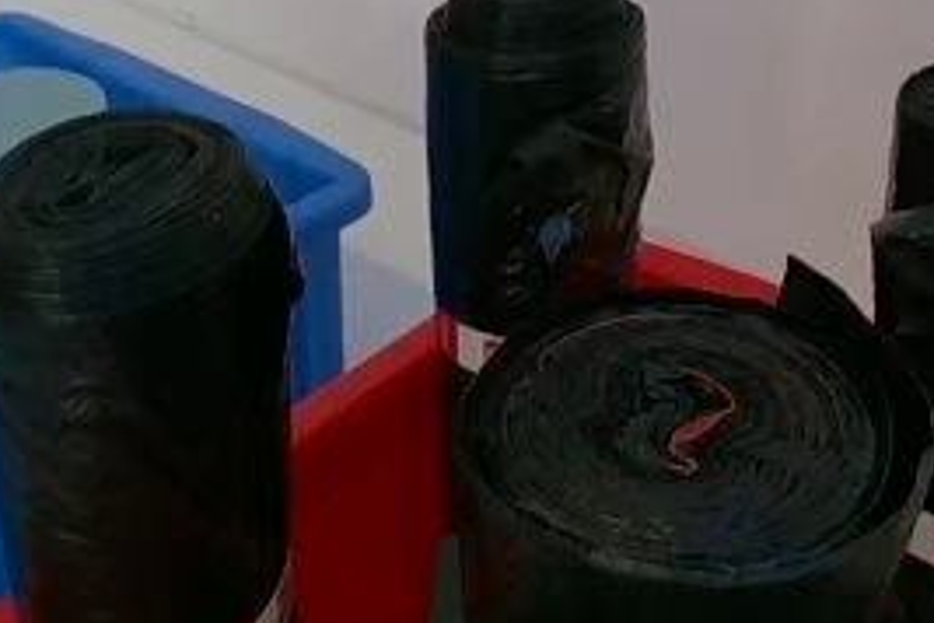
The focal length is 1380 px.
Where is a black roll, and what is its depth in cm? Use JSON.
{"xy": [124, 278], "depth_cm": 16.3}
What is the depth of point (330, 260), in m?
0.370
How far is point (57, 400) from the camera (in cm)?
16.7
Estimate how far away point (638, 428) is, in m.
0.132
